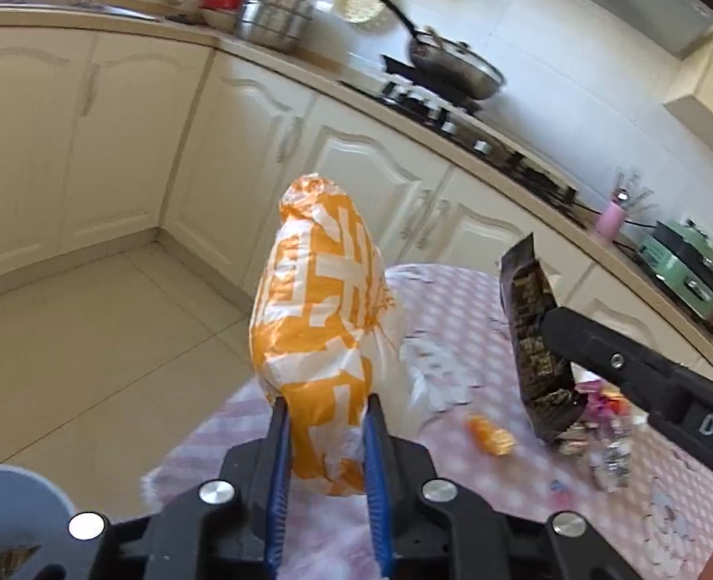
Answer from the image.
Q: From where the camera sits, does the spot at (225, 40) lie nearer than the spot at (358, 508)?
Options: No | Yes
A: No
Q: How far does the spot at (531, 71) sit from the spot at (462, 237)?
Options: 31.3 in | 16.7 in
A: 31.3 in
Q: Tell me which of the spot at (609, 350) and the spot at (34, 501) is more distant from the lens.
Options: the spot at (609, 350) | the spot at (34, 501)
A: the spot at (34, 501)
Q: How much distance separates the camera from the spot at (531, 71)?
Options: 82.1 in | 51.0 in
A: 51.0 in
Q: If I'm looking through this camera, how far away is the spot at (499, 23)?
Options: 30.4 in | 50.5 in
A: 50.5 in
